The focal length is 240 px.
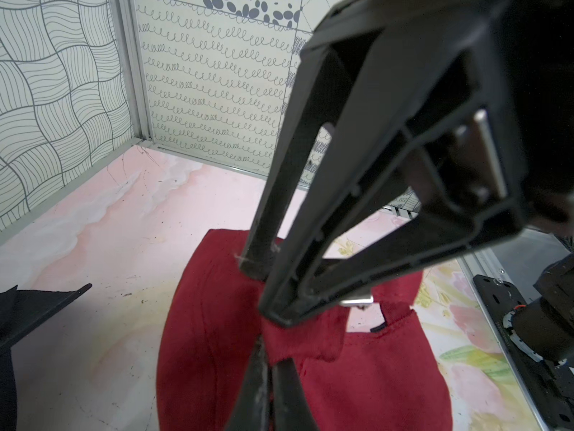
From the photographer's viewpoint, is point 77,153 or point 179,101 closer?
point 77,153

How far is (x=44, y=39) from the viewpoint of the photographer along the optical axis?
32.9 cm

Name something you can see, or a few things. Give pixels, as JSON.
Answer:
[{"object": "silver buckle", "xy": [356, 299]}]

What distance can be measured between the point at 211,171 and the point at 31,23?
32.6 centimetres

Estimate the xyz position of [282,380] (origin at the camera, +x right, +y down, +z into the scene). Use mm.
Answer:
(-2, 44, 71)

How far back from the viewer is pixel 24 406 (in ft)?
0.680

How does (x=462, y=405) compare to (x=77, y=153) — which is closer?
(x=462, y=405)

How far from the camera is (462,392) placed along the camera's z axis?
0.314 metres

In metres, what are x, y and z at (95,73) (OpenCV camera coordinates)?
(-0.365, -0.252, 0.428)

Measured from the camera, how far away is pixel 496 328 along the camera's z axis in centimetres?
39.2

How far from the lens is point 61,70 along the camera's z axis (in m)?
0.365

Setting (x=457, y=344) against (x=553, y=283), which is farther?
(x=457, y=344)

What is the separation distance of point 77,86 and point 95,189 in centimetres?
17.5

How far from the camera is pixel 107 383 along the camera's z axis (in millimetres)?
233

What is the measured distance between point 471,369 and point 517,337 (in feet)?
0.292

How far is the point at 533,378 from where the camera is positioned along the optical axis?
0.339 metres

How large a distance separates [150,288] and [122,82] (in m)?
0.453

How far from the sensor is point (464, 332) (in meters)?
0.374
